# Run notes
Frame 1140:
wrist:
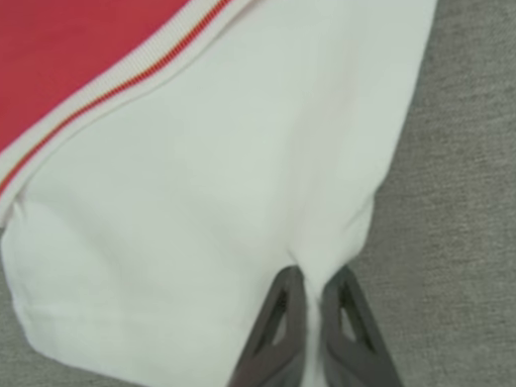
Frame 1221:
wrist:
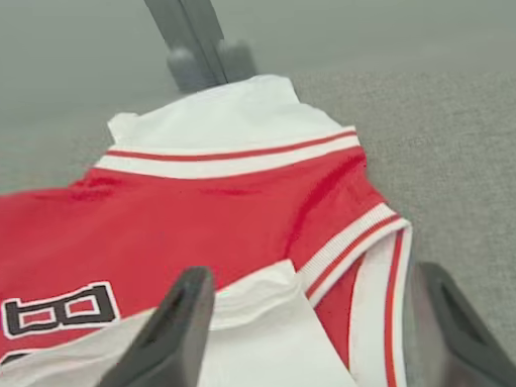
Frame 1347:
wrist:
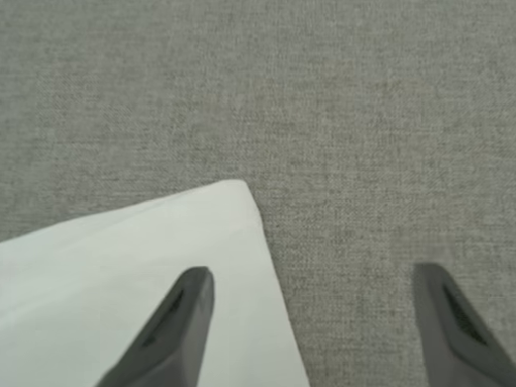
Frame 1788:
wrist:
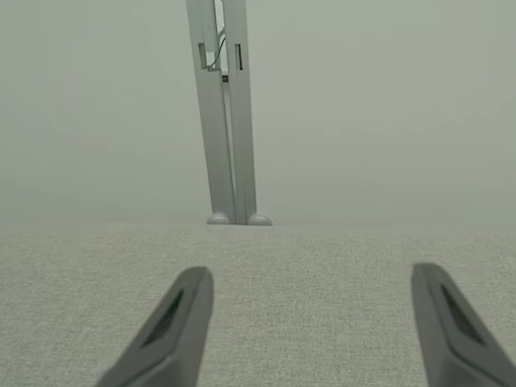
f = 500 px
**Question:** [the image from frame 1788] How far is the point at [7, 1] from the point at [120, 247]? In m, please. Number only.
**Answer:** 0.481

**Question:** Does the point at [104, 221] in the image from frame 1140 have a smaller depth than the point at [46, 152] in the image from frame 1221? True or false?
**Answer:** True

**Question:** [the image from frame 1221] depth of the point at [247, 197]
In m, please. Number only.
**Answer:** 0.271

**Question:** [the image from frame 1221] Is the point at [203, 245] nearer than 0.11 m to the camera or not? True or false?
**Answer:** False

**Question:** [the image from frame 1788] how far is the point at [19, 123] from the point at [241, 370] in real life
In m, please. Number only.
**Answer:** 0.665

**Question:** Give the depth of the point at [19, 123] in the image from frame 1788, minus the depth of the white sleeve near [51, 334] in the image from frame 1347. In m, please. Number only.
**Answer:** 0.675

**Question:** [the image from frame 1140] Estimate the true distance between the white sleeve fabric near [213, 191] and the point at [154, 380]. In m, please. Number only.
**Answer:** 0.053

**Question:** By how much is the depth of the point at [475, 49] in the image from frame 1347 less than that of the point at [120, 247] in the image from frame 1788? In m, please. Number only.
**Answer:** 0.288

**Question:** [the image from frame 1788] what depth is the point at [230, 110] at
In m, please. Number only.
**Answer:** 0.757

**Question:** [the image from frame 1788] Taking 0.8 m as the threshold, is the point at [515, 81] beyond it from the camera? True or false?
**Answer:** False

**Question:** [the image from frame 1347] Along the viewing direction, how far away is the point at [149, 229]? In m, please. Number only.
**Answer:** 0.151

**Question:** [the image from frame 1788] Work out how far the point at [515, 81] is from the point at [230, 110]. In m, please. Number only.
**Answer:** 0.400

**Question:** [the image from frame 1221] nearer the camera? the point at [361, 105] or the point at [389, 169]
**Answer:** point at [389, 169]

